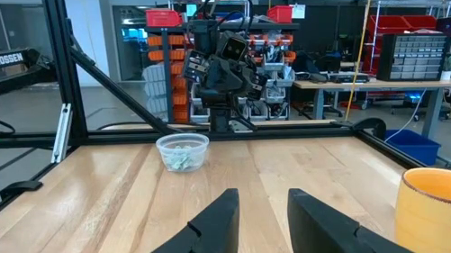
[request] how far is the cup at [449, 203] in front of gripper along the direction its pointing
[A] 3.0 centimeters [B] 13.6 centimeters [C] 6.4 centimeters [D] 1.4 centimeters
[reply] B
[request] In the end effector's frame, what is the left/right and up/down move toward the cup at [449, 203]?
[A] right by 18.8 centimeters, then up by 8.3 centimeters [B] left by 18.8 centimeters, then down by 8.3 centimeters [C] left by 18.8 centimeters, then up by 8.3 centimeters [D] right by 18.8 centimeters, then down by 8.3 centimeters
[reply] D
